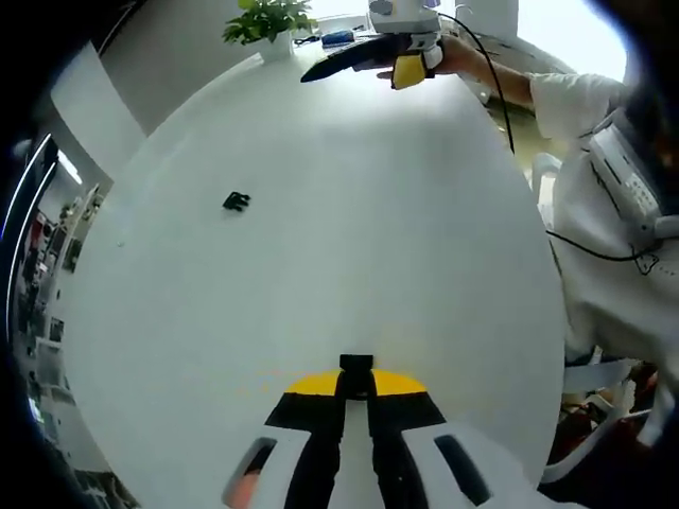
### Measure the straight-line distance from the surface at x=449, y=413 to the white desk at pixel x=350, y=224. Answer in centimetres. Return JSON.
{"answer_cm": 15.1}

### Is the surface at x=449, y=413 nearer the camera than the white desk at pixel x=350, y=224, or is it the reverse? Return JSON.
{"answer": "surface at x=449, y=413"}

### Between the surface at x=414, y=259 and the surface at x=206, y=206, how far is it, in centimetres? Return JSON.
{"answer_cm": 22.7}

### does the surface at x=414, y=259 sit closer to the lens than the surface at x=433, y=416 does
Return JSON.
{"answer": false}

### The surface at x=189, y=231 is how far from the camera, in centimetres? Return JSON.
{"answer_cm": 20.2}

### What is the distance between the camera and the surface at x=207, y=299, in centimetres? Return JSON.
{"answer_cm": 16.4}

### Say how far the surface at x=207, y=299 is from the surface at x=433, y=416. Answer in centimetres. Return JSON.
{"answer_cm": 18.4}

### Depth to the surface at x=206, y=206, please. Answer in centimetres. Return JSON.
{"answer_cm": 21.3}

